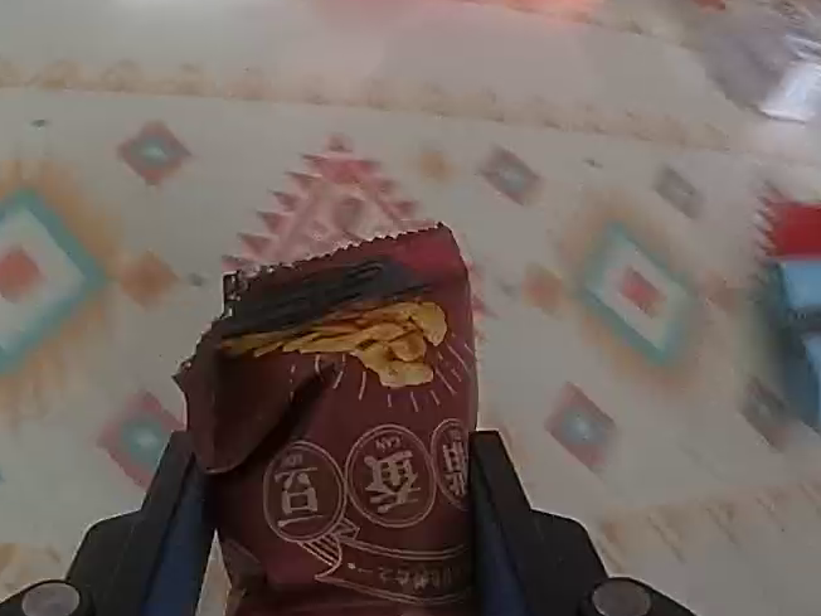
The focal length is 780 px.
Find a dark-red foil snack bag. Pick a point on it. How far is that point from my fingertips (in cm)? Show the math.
Where the fingertips would meet: pixel (336, 454), depth: about 13.1 cm
Dark-red foil snack bag: pixel (331, 383), depth: about 10.1 cm
Forward = object depth - fingertip depth = 10.1 - 13.1 = -3.0 cm
Right of the fingertips: about -0.1 cm
Down from the fingertips: about -1.7 cm
Straight-line distance = sqrt(forward^2 + right^2 + down^2) = sqrt((-3.0)^2 + (-0.1)^2 + (-1.7)^2) = 3.4 cm
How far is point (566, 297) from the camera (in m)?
0.228
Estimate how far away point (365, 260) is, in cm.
12.6
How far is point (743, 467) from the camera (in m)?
0.205
